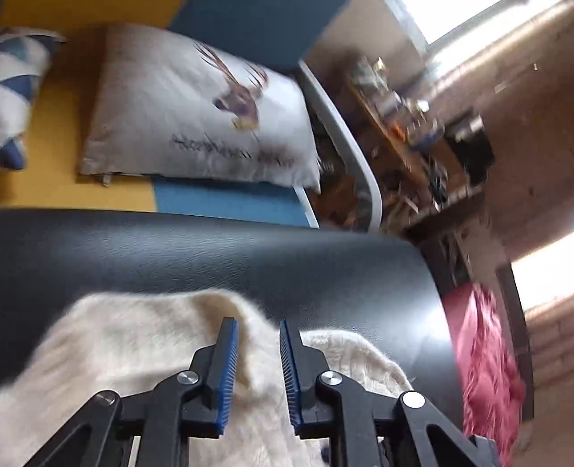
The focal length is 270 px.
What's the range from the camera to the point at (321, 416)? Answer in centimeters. Around 6.8 centimeters.
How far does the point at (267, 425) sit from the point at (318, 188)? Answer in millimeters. Around 607 millimeters.
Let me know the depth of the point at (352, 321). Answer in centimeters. Around 28.2 centimeters.
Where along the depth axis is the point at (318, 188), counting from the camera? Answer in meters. Around 0.696 meters.
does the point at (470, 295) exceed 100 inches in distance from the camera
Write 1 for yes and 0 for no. 0
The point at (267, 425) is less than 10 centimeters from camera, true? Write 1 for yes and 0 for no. 0
